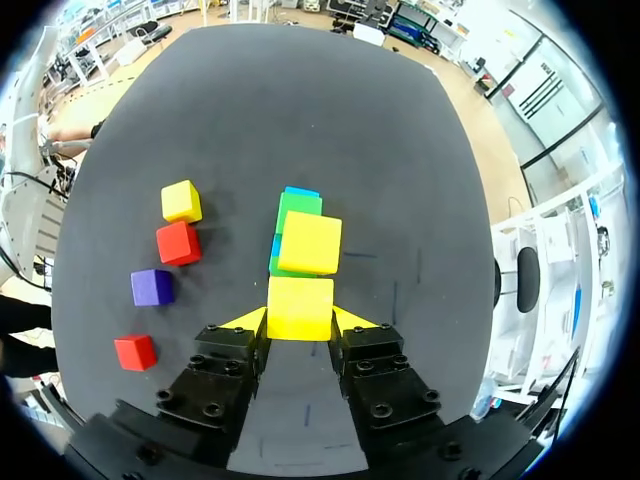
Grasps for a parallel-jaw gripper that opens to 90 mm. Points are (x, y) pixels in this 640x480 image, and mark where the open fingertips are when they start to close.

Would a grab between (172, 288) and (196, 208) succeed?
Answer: No

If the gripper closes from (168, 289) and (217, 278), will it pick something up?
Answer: No

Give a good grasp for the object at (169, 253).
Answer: [[150, 244], [221, 251]]

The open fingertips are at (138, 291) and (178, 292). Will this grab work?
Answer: Yes

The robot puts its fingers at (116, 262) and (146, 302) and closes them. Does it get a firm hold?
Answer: No

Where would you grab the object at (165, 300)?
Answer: [[139, 269], [178, 310]]

